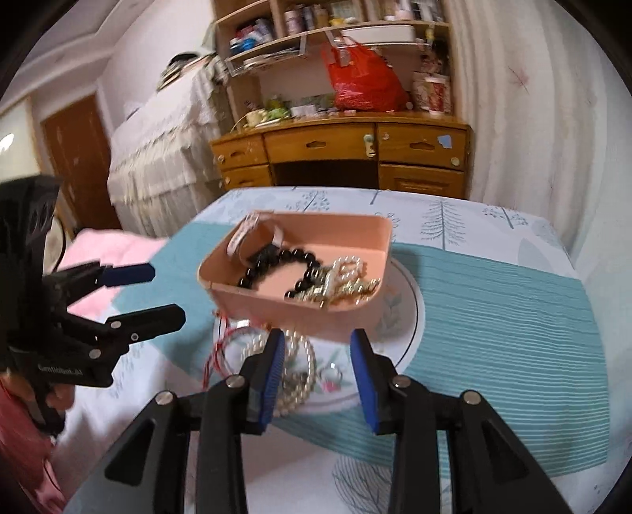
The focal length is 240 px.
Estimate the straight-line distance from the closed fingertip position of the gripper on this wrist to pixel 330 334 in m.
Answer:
0.061

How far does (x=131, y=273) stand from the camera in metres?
0.175

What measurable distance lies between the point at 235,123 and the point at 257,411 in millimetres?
1527

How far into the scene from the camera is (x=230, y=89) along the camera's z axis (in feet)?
3.367

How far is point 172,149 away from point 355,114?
3.277ft

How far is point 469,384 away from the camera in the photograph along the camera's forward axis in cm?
14.2

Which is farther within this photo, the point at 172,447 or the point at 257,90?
the point at 257,90

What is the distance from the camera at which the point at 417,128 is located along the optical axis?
689mm

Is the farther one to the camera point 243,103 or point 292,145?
point 243,103

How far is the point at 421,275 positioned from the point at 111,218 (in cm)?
362.2

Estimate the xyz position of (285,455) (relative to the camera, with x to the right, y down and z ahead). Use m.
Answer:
(-0.022, 0.125, 0.130)

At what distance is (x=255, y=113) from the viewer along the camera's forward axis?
0.979 metres

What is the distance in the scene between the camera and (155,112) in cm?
109.2

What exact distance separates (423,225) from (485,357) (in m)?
0.195

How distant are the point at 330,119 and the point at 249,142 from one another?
40.8cm

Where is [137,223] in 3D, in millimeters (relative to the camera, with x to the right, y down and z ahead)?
(-1539, -416, 1628)

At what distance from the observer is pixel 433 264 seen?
9.55 inches

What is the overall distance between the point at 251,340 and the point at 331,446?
11.7cm

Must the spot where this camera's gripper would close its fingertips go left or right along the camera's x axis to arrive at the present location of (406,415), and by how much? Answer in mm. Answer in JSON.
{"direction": "right", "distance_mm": 26}

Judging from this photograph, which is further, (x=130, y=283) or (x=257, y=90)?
(x=257, y=90)

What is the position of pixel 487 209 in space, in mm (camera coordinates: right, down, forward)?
(272, -100, 308)

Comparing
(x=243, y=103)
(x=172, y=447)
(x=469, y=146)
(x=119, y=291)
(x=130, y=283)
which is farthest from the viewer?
(x=243, y=103)

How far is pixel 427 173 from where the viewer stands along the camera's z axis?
785mm

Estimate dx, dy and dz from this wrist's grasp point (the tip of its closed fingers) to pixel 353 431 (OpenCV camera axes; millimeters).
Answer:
(24, 72, 9)

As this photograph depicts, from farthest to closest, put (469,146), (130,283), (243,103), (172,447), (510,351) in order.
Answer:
(243,103) → (469,146) → (130,283) → (510,351) → (172,447)

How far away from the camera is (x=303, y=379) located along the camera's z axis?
17.4 cm

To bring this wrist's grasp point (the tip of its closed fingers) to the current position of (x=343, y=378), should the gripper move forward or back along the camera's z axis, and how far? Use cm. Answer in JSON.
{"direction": "forward", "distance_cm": 4.1}
